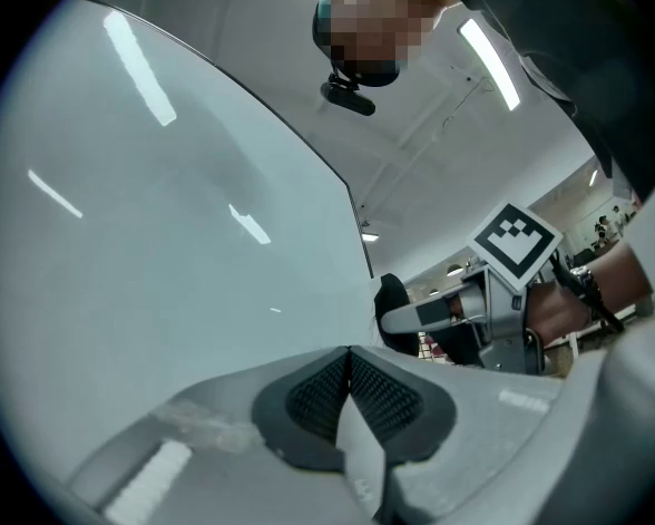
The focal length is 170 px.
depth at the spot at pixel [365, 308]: 0.35 metres
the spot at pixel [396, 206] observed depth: 3.68 metres
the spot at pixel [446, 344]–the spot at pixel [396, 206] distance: 4.07 metres
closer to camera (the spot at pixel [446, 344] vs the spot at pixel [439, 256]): the spot at pixel [446, 344]
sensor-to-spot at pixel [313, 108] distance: 1.87 metres
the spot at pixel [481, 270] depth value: 0.11 metres
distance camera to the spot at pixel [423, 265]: 3.58 metres
